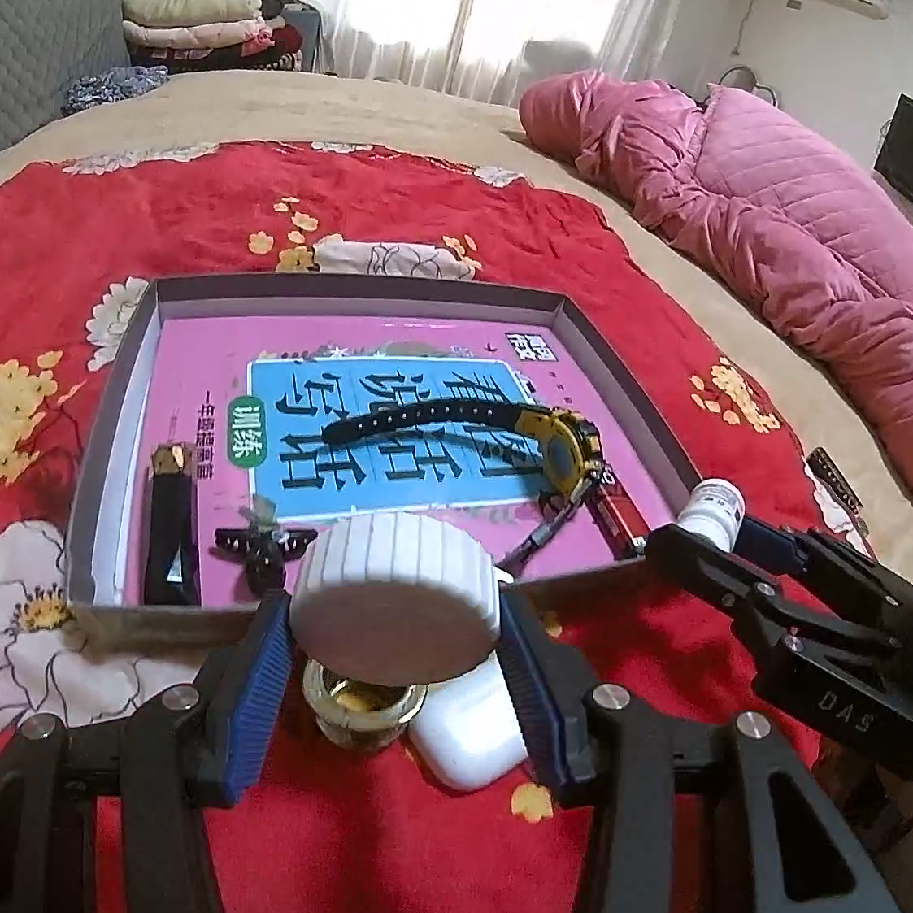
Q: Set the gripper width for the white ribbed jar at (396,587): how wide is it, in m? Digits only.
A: 0.043
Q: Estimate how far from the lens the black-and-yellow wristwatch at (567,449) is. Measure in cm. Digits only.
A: 23.7
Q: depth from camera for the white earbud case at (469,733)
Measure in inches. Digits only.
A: 6.5
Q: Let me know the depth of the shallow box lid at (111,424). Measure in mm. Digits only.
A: 211
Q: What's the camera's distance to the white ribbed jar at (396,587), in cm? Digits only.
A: 9.6
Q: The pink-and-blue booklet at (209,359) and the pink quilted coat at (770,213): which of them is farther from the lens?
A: pink quilted coat
